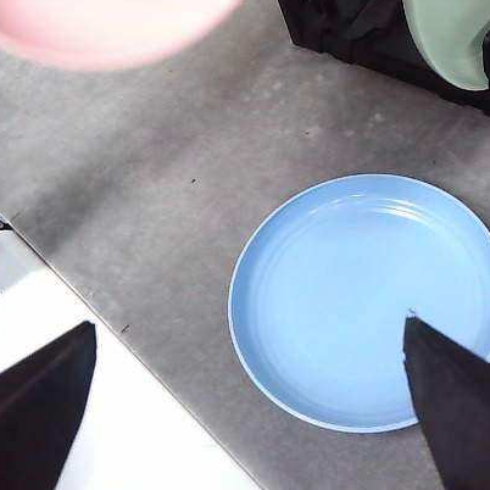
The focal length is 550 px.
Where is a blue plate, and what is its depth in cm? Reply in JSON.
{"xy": [360, 252], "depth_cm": 43.4}
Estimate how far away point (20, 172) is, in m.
0.650
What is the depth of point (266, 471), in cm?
37.5
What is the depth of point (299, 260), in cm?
44.8
